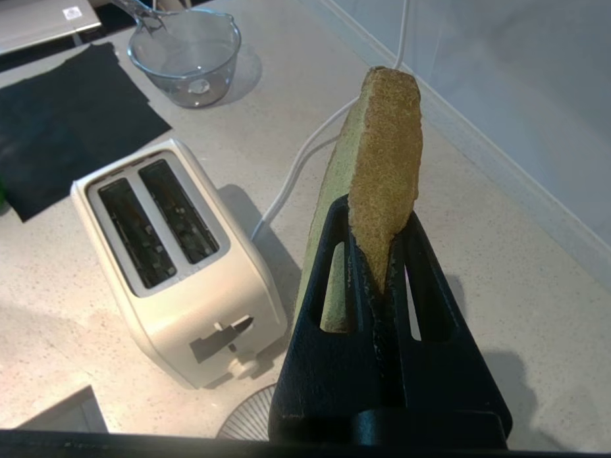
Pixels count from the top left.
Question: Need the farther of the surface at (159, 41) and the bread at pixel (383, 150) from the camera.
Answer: surface at (159, 41)

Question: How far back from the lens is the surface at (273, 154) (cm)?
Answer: 67.0

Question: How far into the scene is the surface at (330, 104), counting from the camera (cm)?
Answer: 72.3

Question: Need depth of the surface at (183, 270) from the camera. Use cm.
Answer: 38.7

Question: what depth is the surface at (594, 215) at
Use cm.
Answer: 51.1

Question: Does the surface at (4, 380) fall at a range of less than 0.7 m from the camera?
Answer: Yes.

